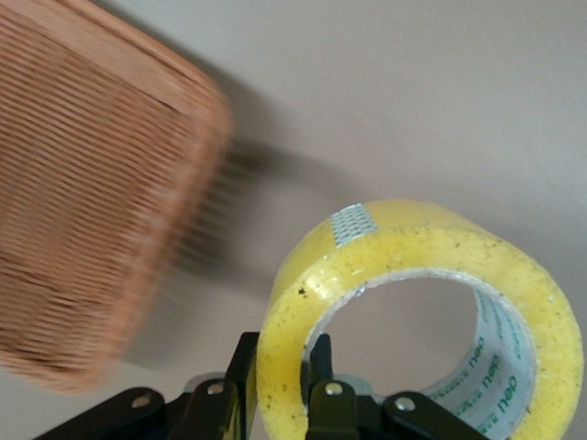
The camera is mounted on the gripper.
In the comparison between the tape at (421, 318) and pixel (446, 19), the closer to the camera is pixel (446, 19).
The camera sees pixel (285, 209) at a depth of 31.2 cm.
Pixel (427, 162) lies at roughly 29.2 cm from the camera.
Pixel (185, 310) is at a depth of 34.2 cm.
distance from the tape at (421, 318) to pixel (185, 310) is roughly 18.8 cm
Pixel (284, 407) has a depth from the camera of 14.2 cm.
